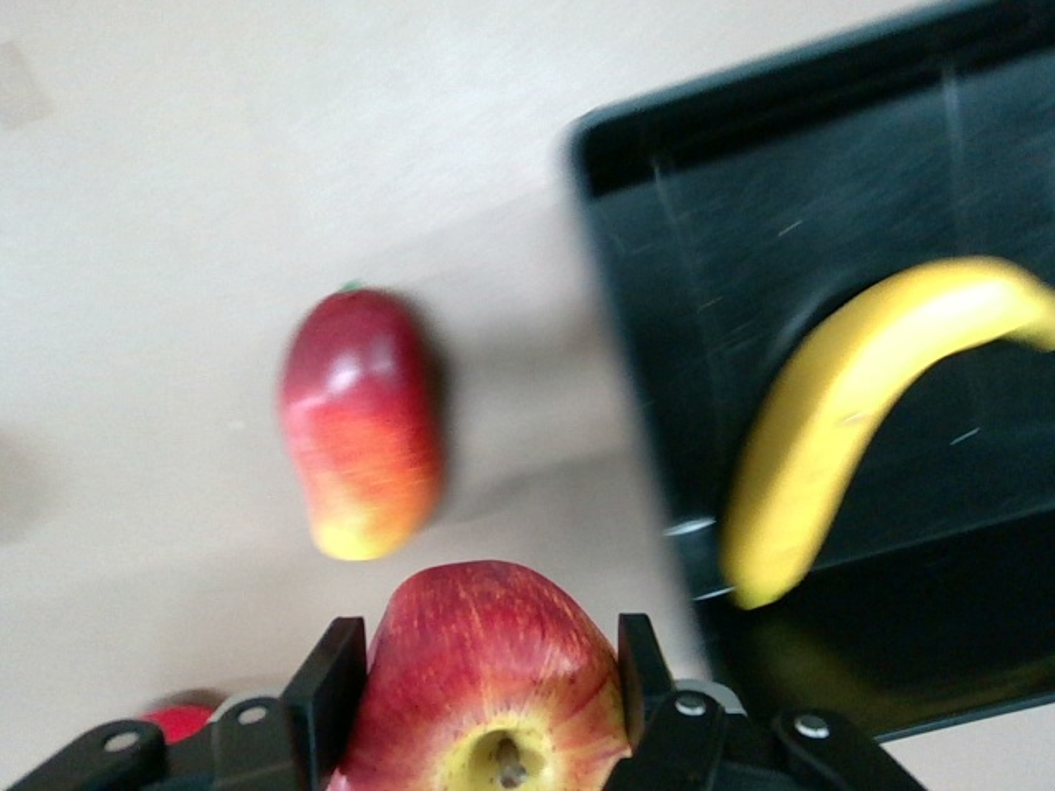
### Moving straight from the camera at a steady speed, which of the red fruit @ (356, 399) or the red apple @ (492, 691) would be reached later?
The red fruit.

### Suppose a lens blur is added that grows stronger with distance from the camera. Which of the red apple or the banana would be more blurred?
The banana.

### Rotate this image 180 degrees: would the red fruit @ (356, 399) then appear higher than the red apple?
No.

### Turned upside down by a half turn, would the image show the banana in its right half?
No.

### Reading the picture as a north-up map, is the red apple further north than the red fruit @ (356, 399)?
No.

### To nest the banana onto the red fruit @ (356, 399), which horizontal direction must the banana move as the camera sees it: left or right?
Left.

